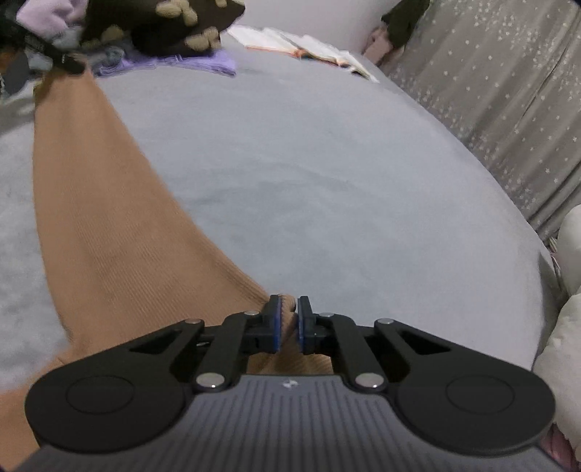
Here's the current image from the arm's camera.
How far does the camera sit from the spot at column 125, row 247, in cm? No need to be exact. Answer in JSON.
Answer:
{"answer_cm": 15}
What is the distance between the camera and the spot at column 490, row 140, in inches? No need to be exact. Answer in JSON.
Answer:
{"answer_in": 61}
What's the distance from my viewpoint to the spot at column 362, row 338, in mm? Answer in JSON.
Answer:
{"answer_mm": 79}
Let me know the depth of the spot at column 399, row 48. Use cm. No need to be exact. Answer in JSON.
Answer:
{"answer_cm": 172}
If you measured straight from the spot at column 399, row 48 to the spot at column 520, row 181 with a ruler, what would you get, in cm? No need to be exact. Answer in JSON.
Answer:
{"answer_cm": 143}
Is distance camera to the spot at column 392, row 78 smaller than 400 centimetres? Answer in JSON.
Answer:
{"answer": true}
